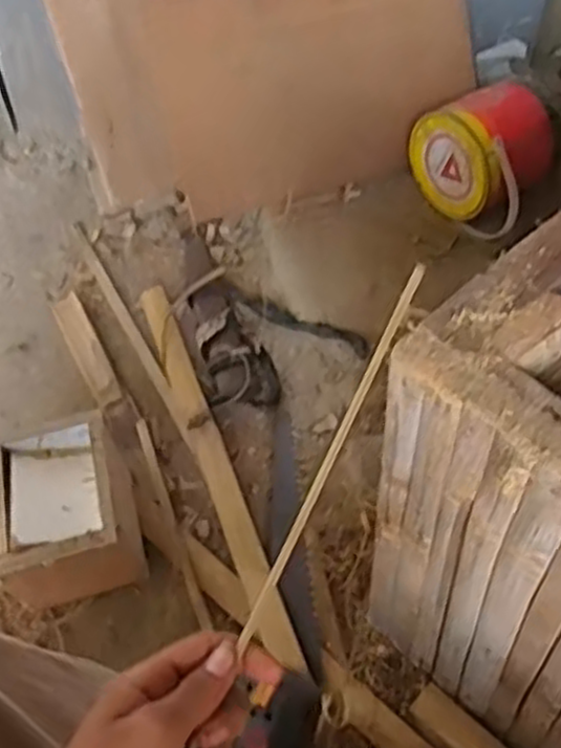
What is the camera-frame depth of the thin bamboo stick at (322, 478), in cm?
44.0
